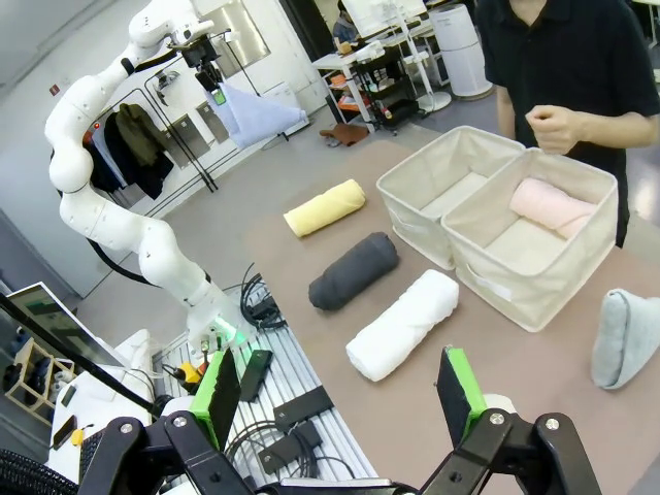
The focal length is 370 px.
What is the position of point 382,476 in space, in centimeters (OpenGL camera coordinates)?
(7.1, -33.5, -49.7)

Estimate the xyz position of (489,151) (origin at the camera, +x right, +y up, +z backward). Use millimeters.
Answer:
(355, 240, -792)

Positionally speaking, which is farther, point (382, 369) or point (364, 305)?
point (364, 305)

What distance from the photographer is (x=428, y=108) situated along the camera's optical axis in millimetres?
3083

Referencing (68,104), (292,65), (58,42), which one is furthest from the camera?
(292,65)

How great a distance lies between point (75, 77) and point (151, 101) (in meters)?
0.914

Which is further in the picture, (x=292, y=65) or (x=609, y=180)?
(x=292, y=65)

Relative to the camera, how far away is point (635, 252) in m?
1.366

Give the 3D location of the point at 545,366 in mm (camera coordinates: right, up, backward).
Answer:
(328, -174, -506)

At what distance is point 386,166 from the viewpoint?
1.120 m

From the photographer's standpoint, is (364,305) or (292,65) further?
(292,65)

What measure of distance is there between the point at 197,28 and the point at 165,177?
3.530m

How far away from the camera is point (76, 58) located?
2.803m

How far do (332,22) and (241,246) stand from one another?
270.6 cm

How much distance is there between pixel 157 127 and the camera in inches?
141.50

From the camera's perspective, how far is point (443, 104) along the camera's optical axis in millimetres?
3073

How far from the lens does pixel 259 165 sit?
390.1cm

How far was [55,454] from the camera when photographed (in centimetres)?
90.8

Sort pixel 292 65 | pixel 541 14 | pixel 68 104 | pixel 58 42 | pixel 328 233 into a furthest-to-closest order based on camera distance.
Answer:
1. pixel 292 65
2. pixel 58 42
3. pixel 328 233
4. pixel 68 104
5. pixel 541 14

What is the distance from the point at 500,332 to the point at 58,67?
14.193ft

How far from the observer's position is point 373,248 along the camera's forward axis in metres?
0.769

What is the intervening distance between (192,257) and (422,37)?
9.753ft

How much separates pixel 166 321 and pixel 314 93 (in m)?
3.048
